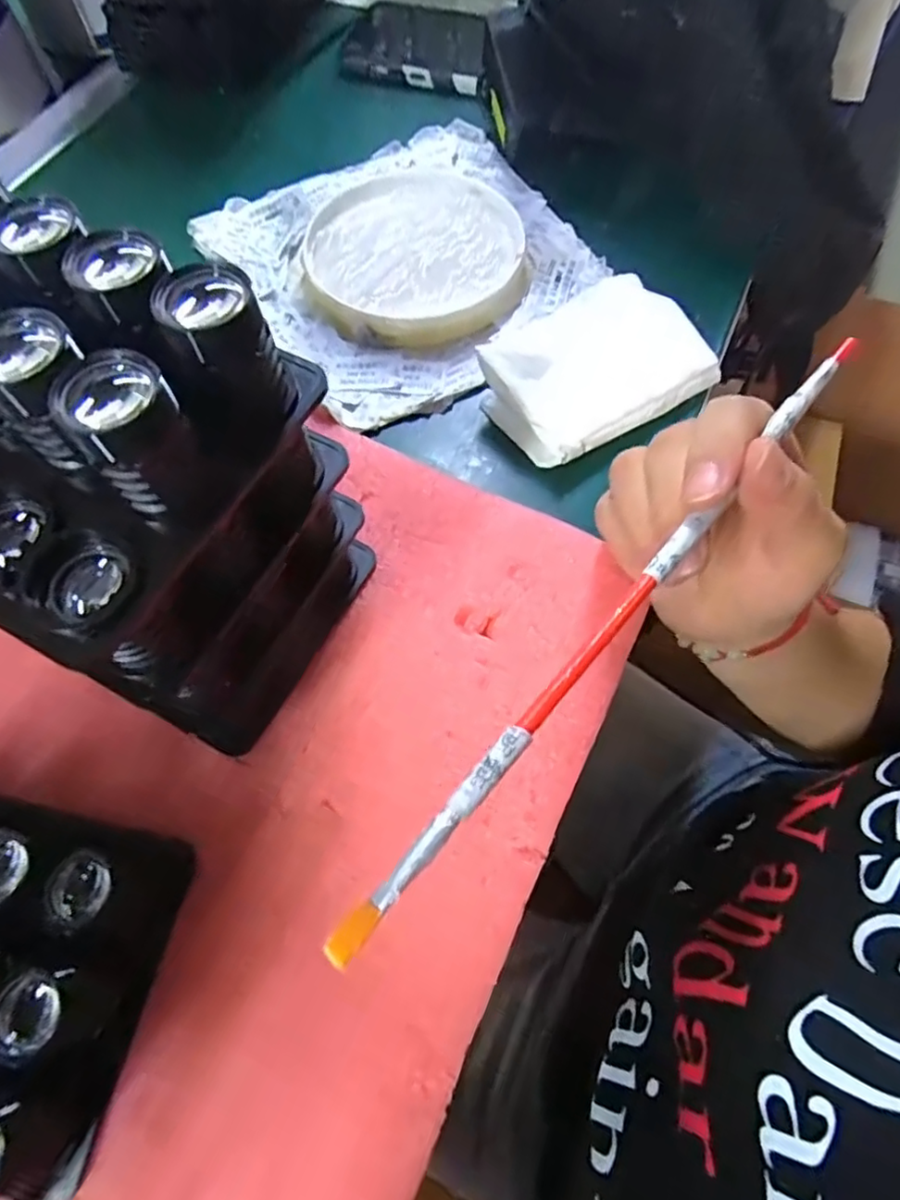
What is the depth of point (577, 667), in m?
0.17
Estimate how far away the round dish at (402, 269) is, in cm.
33.8
